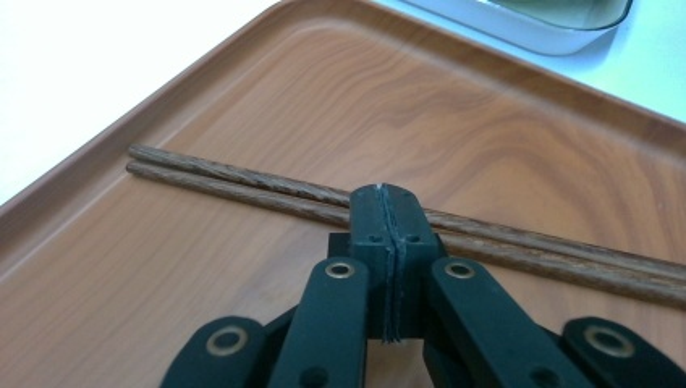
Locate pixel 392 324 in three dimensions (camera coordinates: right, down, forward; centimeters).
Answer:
(1.0, 2.7, 7.3)

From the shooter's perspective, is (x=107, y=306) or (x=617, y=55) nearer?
(x=107, y=306)

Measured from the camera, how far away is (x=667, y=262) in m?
0.11

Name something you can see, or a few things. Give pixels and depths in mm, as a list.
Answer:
- chopsticks [243,183]: 122 mm

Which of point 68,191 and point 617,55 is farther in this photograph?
point 617,55

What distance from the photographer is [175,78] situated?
0.440 ft

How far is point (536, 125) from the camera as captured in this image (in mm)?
142

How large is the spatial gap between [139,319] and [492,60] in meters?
0.16

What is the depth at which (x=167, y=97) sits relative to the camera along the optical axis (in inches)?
5.18

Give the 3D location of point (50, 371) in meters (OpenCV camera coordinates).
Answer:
(-0.076, 0.047, 0.091)

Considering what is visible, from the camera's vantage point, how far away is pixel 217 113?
0.456ft

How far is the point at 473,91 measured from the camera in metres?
0.15

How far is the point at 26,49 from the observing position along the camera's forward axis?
15.9 centimetres

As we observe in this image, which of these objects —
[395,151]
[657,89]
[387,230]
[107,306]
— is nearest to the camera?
[387,230]

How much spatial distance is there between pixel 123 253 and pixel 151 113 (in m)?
0.05

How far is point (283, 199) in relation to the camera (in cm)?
11.9

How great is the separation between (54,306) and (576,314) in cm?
15.2

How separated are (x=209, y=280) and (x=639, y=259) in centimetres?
13.6
